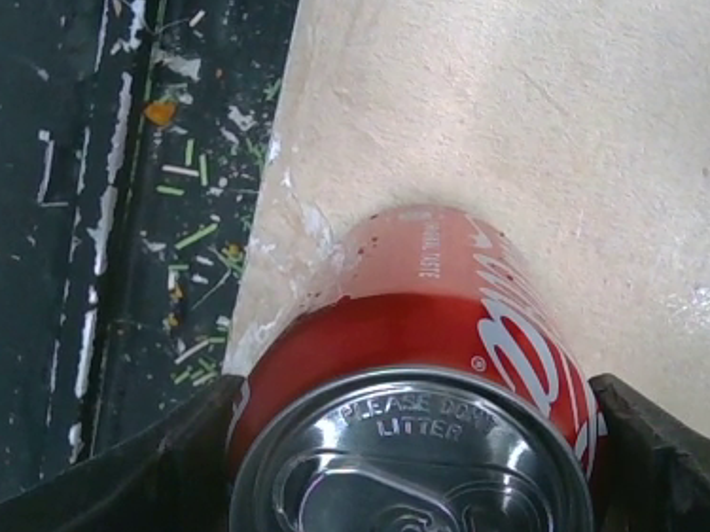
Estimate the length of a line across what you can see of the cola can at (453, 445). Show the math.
True size ≈ 5.8 cm
Edge pixels: (230, 445), (601, 445)
Size in pixels = 601 − 230 = 371 px
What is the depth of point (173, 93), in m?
0.217
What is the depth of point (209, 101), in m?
0.219
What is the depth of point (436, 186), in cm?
21.0
